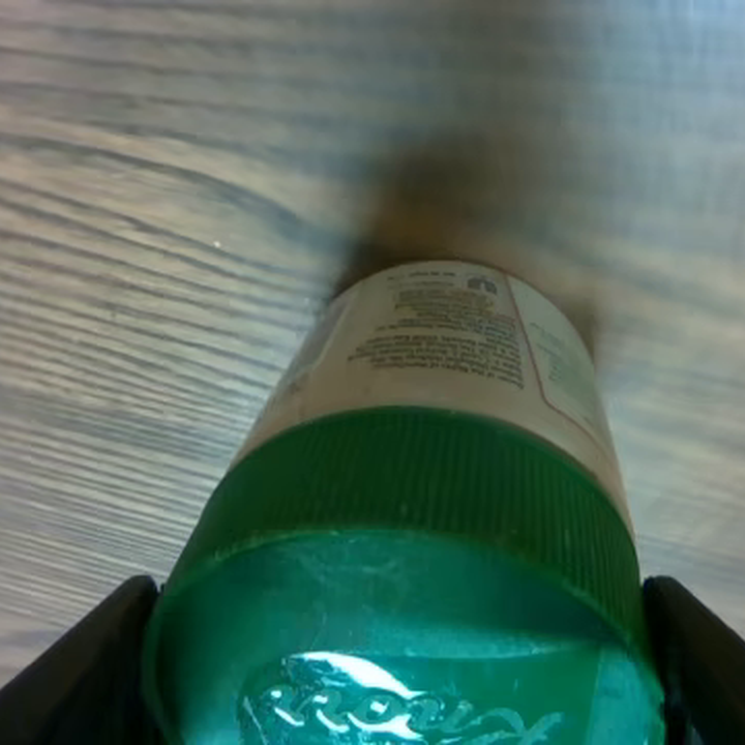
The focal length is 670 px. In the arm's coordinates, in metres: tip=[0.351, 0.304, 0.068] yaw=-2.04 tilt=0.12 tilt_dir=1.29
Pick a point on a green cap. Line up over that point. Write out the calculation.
Green cap: at (398, 607)
Spot straight below the gripper: (420, 616)
Gap right in the image ≈ -0.001 m
Gap up in the image ≈ 0.019 m
Image right, in the arm's axes = (cos(yaw), sin(yaw)) = (cos(-2.04), sin(-2.04)) = (-0.452, -0.892)
Image up, in the arm's axes = (-sin(yaw), cos(yaw)) = (0.892, -0.452)
Move = gap right · image right + gap up · image up = -0.001 · (-0.452, -0.892) + 0.019 · (0.892, -0.452) = (0.017, -0.008) m
New position = tip + move = (0.351, 0.304) + (0.017, -0.008) = (0.368, 0.296) m
Length of the move = √(0.017² + (-0.008)²) = 0.019 m
Lined up before the move (within 0.02 m)? 0.019 < 0.02, so yes
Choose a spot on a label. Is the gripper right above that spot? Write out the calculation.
Label: at (443, 338)
Spot straight below the gripper: (420, 616)
Gap right in the image ≈ 0.000 m
Gap up in the image ≈ 0.033 m
Image right, in the arm's axes = (cos(yaw), sin(yaw)) = (cos(-2.04), sin(-2.04)) = (-0.452, -0.892)
Image up, in the arm's axes = (-sin(yaw), cos(yaw)) = (0.892, -0.452)
Move = gap right · image right + gap up · image up = 0.000 · (-0.452, -0.892) + 0.033 · (0.892, -0.452) = (0.029, -0.015) m
New position = tip + move = (0.351, 0.304) + (0.029, -0.015) = (0.380, 0.289) m
Length of the move = √(0.029² + (-0.015)²) = 0.033 m
Lined up (within 0.02 m)? 0.033 ≥ 0.02, so no
